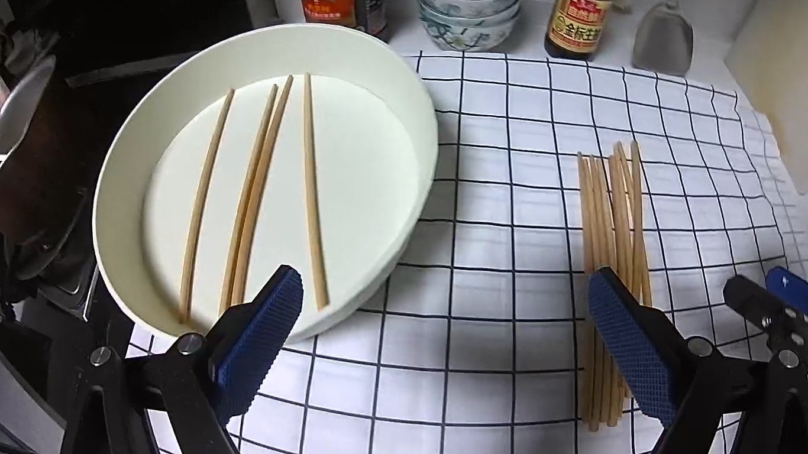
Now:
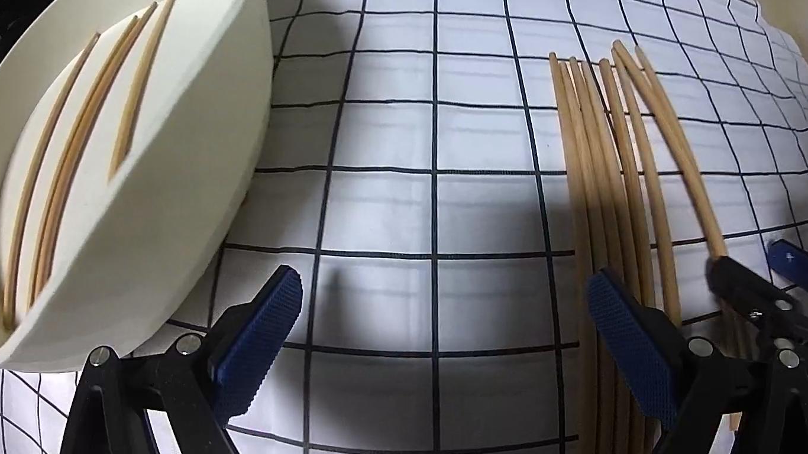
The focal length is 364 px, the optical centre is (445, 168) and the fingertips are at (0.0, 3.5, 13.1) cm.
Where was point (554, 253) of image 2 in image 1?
[573, 274]
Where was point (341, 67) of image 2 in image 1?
[452, 155]
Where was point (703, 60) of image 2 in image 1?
[682, 149]
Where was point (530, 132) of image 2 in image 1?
[564, 204]
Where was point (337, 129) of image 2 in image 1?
[456, 198]
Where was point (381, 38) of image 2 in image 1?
[473, 135]
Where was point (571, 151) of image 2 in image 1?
[586, 216]
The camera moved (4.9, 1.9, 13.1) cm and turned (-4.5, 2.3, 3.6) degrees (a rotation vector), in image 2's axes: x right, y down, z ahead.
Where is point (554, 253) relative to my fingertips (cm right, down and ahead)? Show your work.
Same point in image 1: (573, 274)
Lens distortion: too large to triangulate
Depth by eye ≈ 14.4 cm
Right of the camera ≈ 4.5 cm
Down from the camera ≈ 3.6 cm
Offset = (right, down, depth) − fingertips = (4.5, 3.6, 14.4) − (0.0, 3.5, 13.1) = (4.5, 0.1, 1.3) cm
Between the fingers? maybe
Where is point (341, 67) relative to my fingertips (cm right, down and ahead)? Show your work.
Same point in image 1: (452, 155)
Lens distortion: small
Without the rotation = (452, 155) rotated by (4.5, -2.3, -3.6) degrees = (436, 126)
Shift in x = 436 − 341 = 95 px
Pixels from centre = 436 − 445 = -9 px
Depth = (focal length × move right − pixels from centre × move ahead) ÷ shift = (364 × 4.9 − (-9) × 13.1) ÷ 95 = (1783.6 − (-117.9)) ÷ 95 = 1901.5 ÷ 95 = 20.0 cm
Right of the camera ≈ -6.1 cm
Down from the camera ≈ -5.9 cm
Offset = (right, down, depth) − fingertips = (-6.1, -5.9, 20.0) − (0.0, 3.5, 13.1) = (-6.1, -9.4, 6.9) cm
Between the fingers? no
